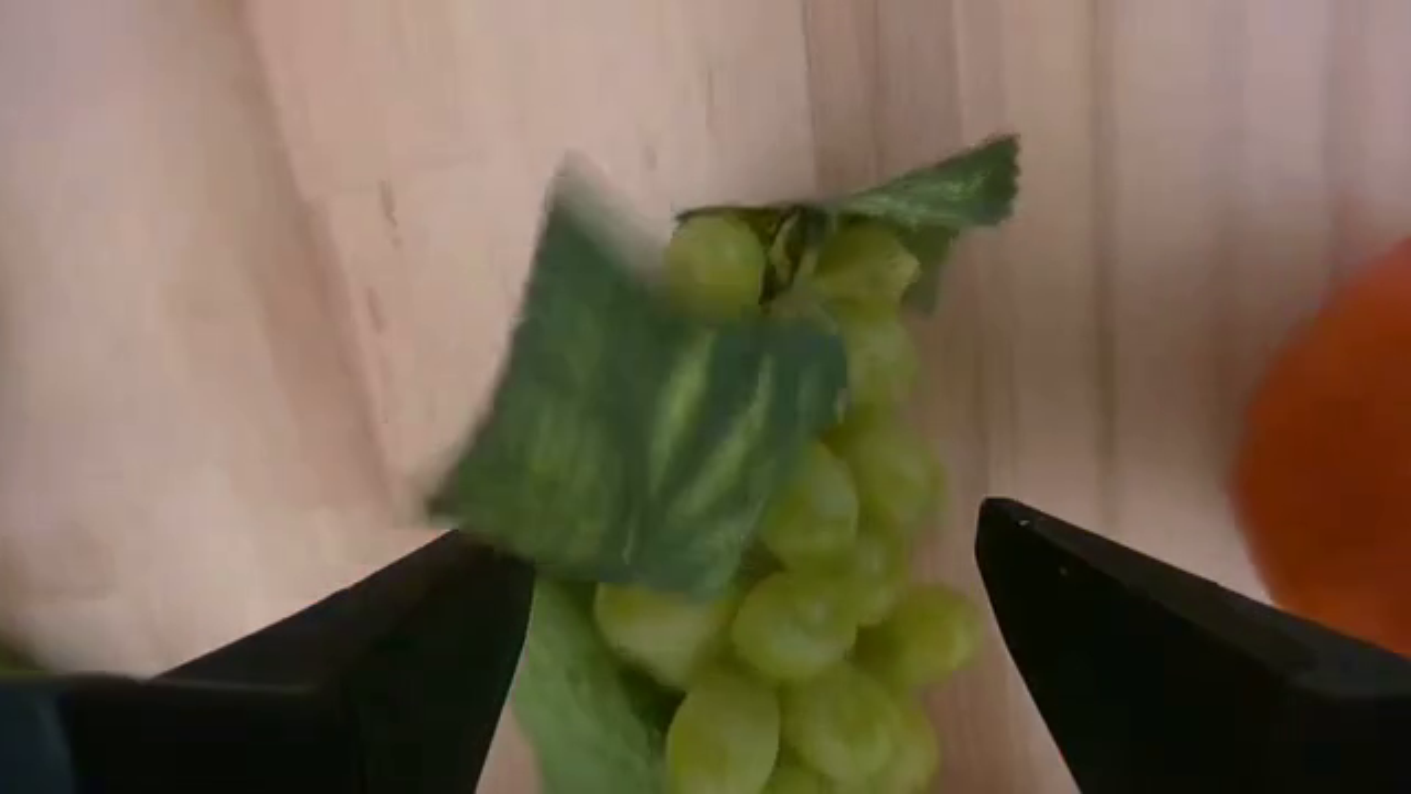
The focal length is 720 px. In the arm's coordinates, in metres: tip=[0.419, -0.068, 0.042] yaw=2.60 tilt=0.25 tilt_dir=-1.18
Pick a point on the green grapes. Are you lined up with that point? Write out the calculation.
Green grapes: pixel (838, 576)
Going straight down, the gripper lands at: (770, 523)
Offset right in the picture: about 0.010 m
Offset up in the picture: about -0.003 m
Picture right, in the arm's axes = (cos(yaw), sin(yaw)) = (cos(2.60), sin(2.60)) = (-0.857, 0.516)
Picture up, in the arm's axes = (-sin(yaw), cos(yaw)) = (-0.516, -0.857)
Move = offset right * picture right + offset up * picture up = 0.010 * (-0.857, 0.516) + (-0.003) * (-0.516, -0.857) = (-0.007, 0.008) m
New position = tip + move = (0.419, -0.068) + (-0.007, 0.008) = (0.412, -0.060) m
Distance to move = sqrt((-0.007)^2 + 0.008^2) = 0.011 m
Lined up (within 0.02 m)? 0.011 < 0.02, so yes
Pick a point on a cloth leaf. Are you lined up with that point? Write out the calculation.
Cloth leaf: pixel (642, 431)
Going straight down, the gripper lands at: (770, 523)
Offset right in the picture: about -0.012 m
Offset up in the picture: about 0.021 m
Picture right, in the arm's axes = (cos(yaw), sin(yaw)) = (cos(2.60), sin(2.60)) = (-0.857, 0.516)
Picture up, in the arm's axes = (-sin(yaw), cos(yaw)) = (-0.516, -0.857)
Move = offset right * picture right + offset up * picture up = -0.012 * (-0.857, 0.516) + 0.021 * (-0.516, -0.857) = (-0.001, -0.024) m
New position = tip + move = (0.419, -0.068) + (-0.001, -0.024) = (0.418, -0.092) m
Distance to move = sqrt((-0.001)^2 + (-0.024)^2) = 0.024 m
Lined up (within 0.02 m)? 0.024 >= 0.02, so no
